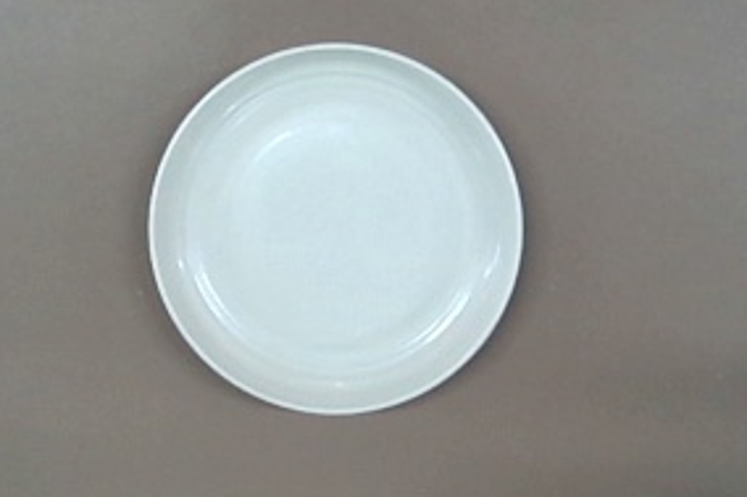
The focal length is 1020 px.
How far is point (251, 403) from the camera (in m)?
0.58
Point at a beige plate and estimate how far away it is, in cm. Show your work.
Position in the image: (340, 232)
Endpoints: (148, 230), (524, 230)
Size in the image = 524 - 148 = 376 px
Real size ≈ 20.1 cm
Distance from the camera = focal length * real size / size in the image = 1020 * 20.1 / 376 = 54.5 cm
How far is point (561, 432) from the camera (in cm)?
57.7
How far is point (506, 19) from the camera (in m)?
0.55
